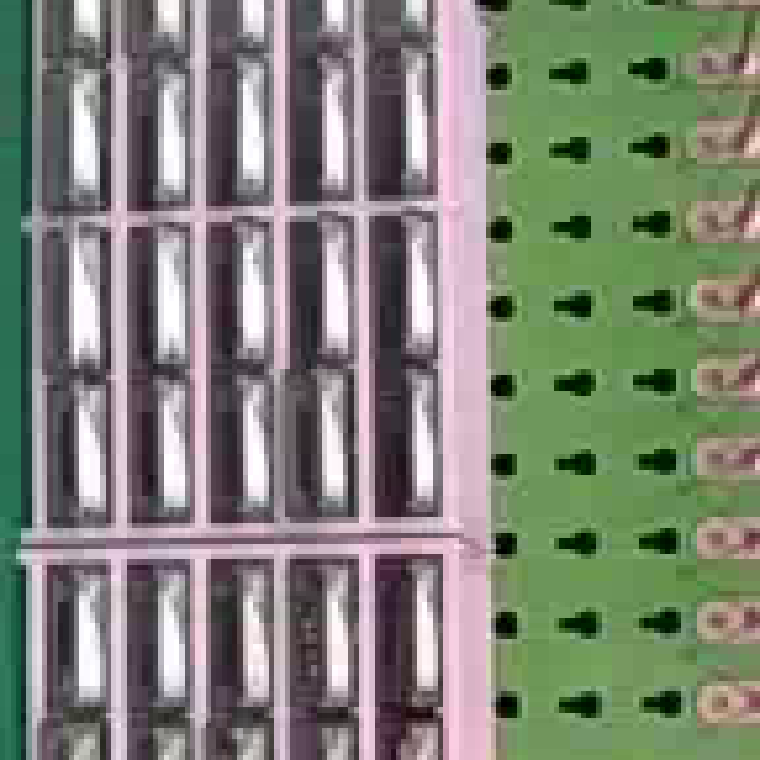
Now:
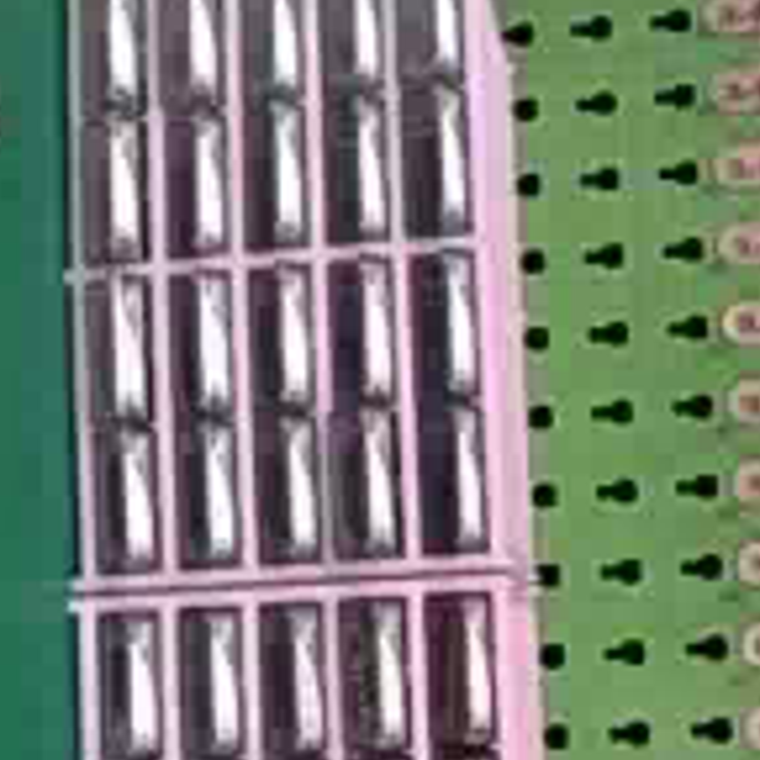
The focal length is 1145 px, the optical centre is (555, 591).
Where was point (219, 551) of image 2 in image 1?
[171, 507]
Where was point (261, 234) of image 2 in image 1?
[222, 189]
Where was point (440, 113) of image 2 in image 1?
[407, 72]
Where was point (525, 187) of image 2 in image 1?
[495, 155]
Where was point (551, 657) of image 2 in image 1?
[505, 625]
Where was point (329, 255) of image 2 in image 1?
[290, 213]
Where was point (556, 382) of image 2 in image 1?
[520, 352]
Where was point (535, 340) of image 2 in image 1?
[500, 309]
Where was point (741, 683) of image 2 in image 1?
[692, 658]
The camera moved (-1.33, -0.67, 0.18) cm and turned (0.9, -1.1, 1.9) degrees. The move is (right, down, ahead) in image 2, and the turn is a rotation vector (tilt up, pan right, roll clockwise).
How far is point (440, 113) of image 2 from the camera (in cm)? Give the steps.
Same point in image 1: (407, 72)
Lens distortion: small
Corrected for the turn = (407, 72) rotated by (-0.9, 1.1, -1.9) degrees = (414, 100)
Parallax in x = 414 - 440 = -26 px
Pixels from centre = 414 - 555 = -141 px
Depth = (focal length * move right - pixels from centre * move ahead) / parallax = (1145 * (-1.33) - (-141) * 0.18) / (-26) = (-1522.85 - (-25.38)) / (-26) = -1497.47 / (-26) = 57.6 cm
